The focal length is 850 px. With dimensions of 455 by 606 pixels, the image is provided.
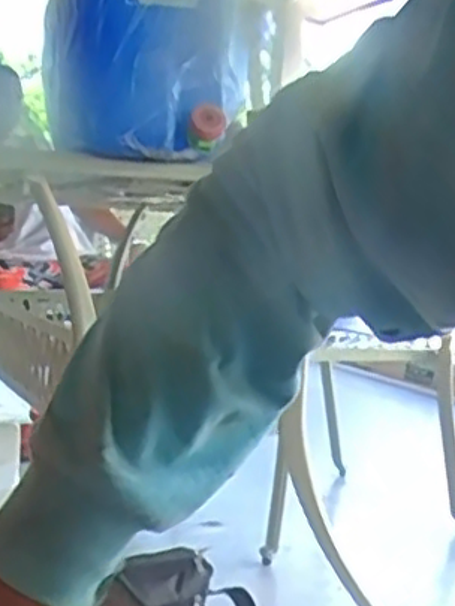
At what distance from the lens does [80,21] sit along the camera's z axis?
94.2 centimetres

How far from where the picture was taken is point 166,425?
40.3 cm

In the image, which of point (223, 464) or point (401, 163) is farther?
point (223, 464)

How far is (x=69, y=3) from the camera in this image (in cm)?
96.5

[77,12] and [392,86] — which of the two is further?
[77,12]

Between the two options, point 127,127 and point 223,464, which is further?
point 127,127

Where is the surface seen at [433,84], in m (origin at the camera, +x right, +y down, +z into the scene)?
(0.074, -0.079, 0.304)

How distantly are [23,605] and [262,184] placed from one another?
216 millimetres

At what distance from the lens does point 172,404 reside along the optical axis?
403 mm

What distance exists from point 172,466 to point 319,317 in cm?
10.3

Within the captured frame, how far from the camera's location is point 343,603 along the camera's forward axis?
158.3cm

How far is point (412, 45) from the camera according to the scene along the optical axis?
32.1 centimetres

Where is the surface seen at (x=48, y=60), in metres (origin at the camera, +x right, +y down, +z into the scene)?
(-0.222, -0.300, 1.040)

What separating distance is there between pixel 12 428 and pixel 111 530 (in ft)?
6.82

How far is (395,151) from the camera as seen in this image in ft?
1.07

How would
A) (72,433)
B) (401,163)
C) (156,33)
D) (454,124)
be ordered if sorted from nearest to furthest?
1. (454,124)
2. (401,163)
3. (72,433)
4. (156,33)

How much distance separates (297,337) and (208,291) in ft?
0.17

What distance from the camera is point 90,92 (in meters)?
0.93

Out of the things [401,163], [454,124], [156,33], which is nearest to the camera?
[454,124]

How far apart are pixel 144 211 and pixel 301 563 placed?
3.424 feet

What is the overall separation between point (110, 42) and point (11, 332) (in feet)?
2.92

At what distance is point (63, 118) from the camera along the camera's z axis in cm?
99.5

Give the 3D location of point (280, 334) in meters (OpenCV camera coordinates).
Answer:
(0.026, 0.015, 0.423)
